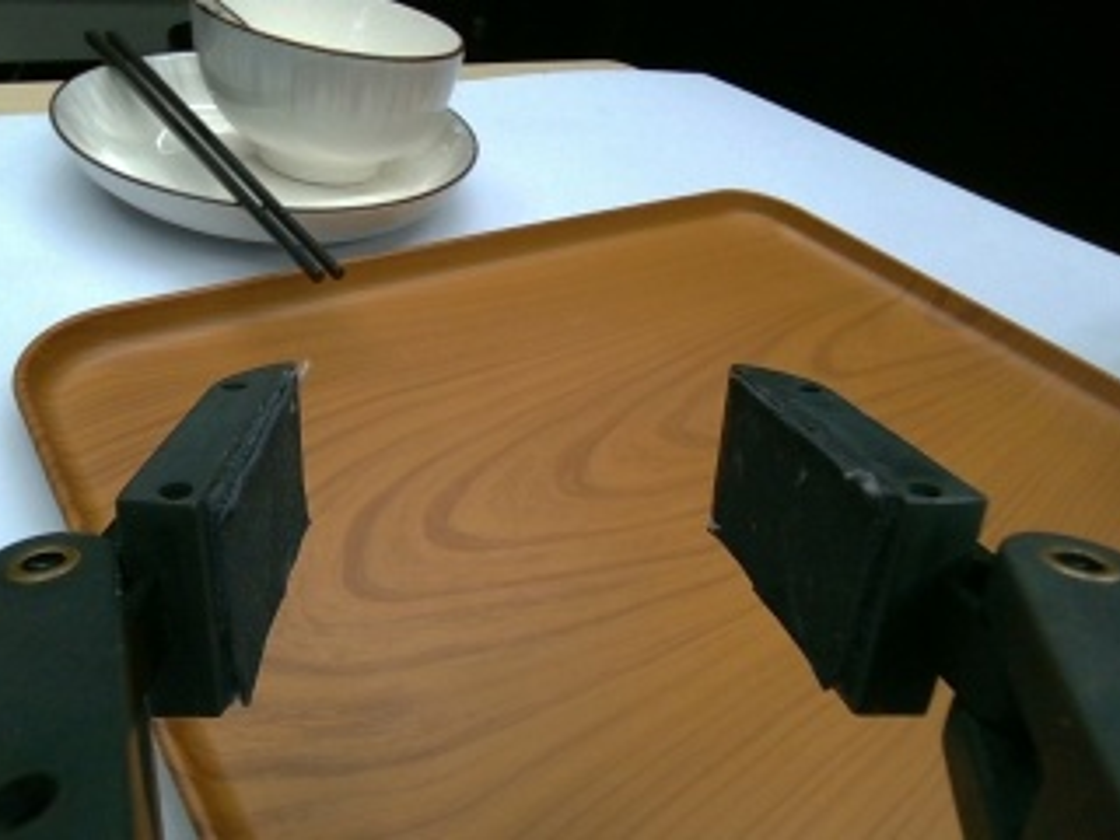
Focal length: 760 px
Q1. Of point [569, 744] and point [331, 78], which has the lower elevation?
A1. point [569, 744]

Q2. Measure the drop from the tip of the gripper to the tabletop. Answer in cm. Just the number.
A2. 8.7

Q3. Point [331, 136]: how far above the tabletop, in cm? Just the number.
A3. 4.0

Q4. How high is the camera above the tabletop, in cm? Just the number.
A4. 15.8

